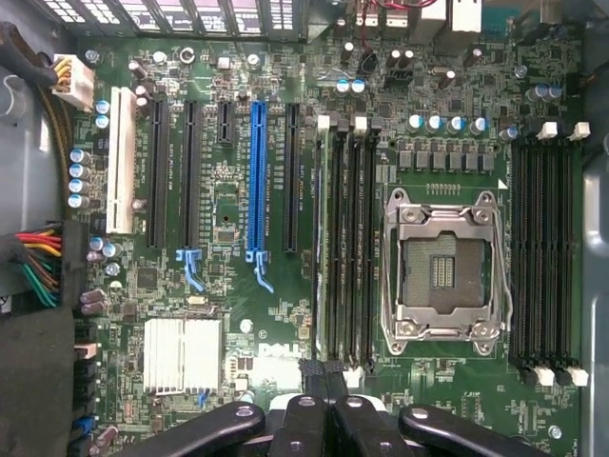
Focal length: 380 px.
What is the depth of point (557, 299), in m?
0.236
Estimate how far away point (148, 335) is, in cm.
22.1
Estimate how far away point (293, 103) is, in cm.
22.5
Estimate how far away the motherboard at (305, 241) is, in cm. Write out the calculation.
Actual size ≈ 30.6 cm
Opposite edges: (91, 239), (579, 244)
Apparent size = √((579 − 91)² + (244 − 239)²) = 488 px
Depth = focal length × actual size ÷ apparent size = 380 × 30.6 ÷ 488 = 23.8 cm
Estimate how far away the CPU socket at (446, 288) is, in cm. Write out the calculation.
Actual size ≈ 8.4 cm
Opposite edges: (446, 205), (446, 340)
Apparent size = 340 − 205 = 135 px
Depth = focal length × actual size ÷ apparent size = 380 × 8.4 ÷ 135 = 23.6 cm
